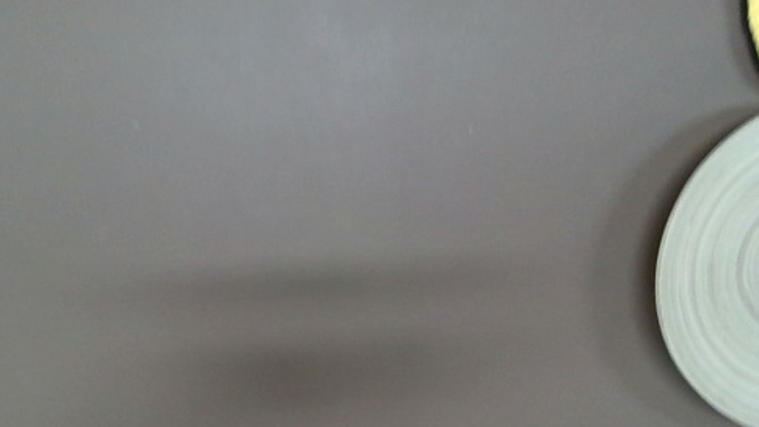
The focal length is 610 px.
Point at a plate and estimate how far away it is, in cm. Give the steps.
Pixel: (745, 245)
Edges: (743, 124), (743, 426)
Apparent size = 426 - 124 = 302 px
Actual size ≈ 26.1 cm
Depth = focal length × actual size / apparent size = 610 × 26.1 / 302 = 52.7 cm
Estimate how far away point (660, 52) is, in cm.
50.7
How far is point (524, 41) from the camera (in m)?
0.504
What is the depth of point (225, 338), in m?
0.538
